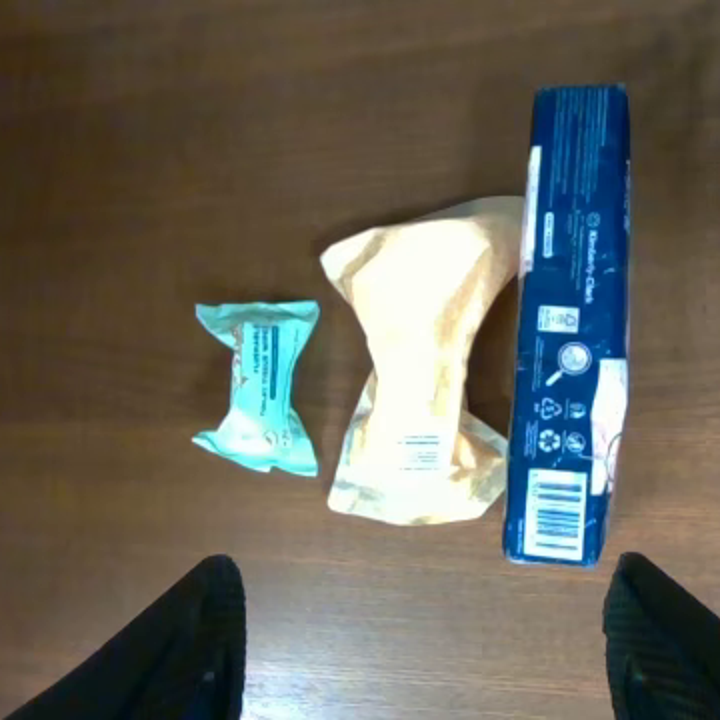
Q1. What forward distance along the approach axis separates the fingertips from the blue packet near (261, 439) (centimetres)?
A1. 29 cm

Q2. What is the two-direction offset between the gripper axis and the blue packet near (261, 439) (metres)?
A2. 0.13 m to the left, 0.16 m down

